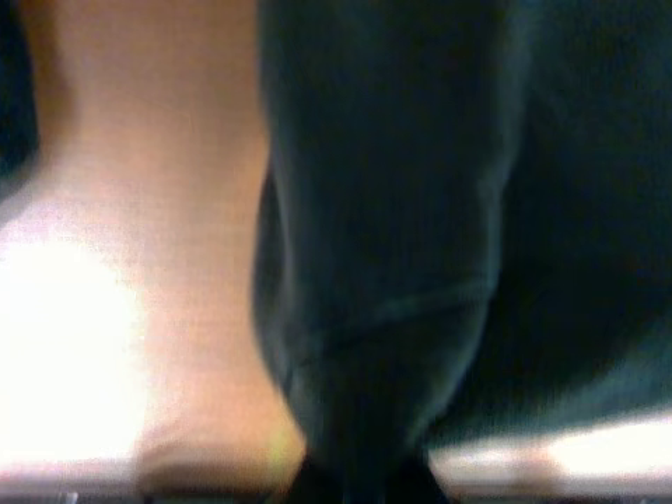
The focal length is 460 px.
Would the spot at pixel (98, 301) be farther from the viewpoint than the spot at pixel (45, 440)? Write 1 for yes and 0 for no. 0
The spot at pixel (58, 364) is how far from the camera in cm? 28.9 centimeters
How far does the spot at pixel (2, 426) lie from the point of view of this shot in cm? 30.9 centimeters
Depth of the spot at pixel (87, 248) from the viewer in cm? 25.7 centimeters
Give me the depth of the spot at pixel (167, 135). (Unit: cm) 23.1 centimeters
